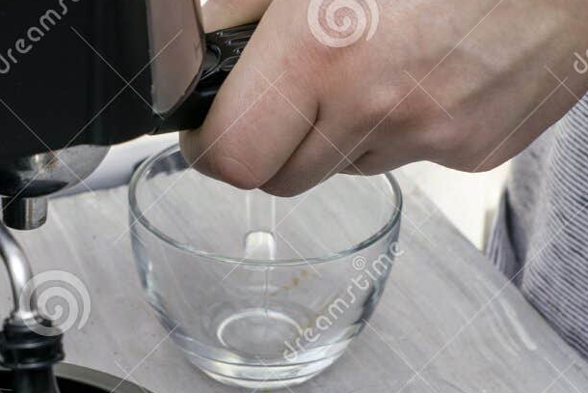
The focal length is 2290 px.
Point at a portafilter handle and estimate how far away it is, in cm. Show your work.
Location: (209, 76)
Endpoints: (173, 130), (243, 24)
Apparent size = √((243 − 173)² + (130 − 24)²) = 127 px
True size ≈ 4.0 cm
Distance = focal length × true size ÷ apparent size = 2290 × 4.0 ÷ 127 = 72.1 cm
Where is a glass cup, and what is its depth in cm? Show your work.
Location: (260, 268)
Endpoints: (137, 253), (384, 280)
Apparent size = √((384 − 137)² + (280 − 253)²) = 248 px
True size ≈ 9.2 cm
Distance = focal length × true size ÷ apparent size = 2290 × 9.2 ÷ 248 = 85.0 cm
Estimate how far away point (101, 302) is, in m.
0.897
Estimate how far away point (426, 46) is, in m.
0.770
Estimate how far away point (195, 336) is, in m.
0.837
